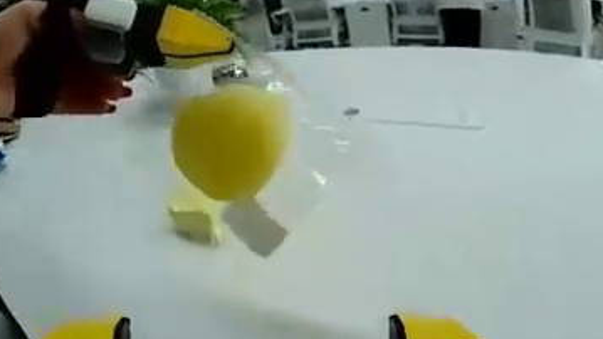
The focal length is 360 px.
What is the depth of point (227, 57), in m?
0.234
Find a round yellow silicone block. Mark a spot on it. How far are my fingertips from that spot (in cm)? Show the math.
Where the fingertips would meet: at (289, 310), depth ≈ 12.8 cm
Round yellow silicone block: at (232, 130), depth ≈ 21.8 cm
Forward = object depth − fingertip depth = 21.8 − 12.8 = 9.0 cm
Right of the fingertips ≈ -2.8 cm
Down from the fingertips ≈ -7.7 cm
Distance = √(forward² + right² + down²) = √(9.0² + (-2.8)² + (-7.7)²) = 12.2 cm
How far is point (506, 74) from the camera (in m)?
0.673
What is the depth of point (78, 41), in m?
0.208
